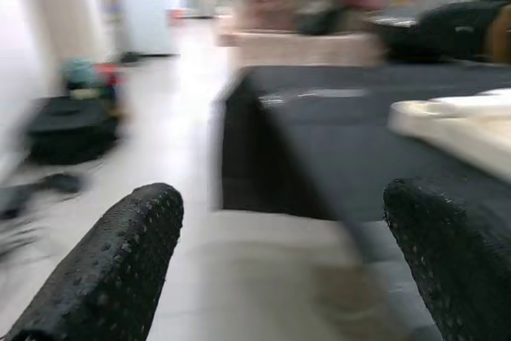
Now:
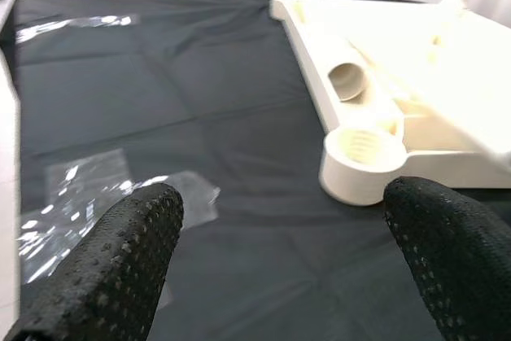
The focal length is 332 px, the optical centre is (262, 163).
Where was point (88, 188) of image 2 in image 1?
hidden
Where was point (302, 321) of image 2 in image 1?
out of view
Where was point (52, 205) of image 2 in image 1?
hidden
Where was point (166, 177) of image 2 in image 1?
hidden
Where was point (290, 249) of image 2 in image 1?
out of view
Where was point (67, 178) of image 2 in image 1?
hidden
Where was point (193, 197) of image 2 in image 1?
hidden
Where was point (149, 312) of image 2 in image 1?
on the gripper
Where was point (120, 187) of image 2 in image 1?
hidden
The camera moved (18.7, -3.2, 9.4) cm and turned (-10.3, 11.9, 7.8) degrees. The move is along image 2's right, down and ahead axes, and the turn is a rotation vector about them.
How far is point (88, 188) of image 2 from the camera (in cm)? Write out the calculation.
Same point in image 1: hidden, so can't triangulate
Estimated depth ~ 21.6 cm
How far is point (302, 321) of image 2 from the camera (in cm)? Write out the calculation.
Same point in image 1: out of view, so can't triangulate
Estimated depth ~ 15.6 cm
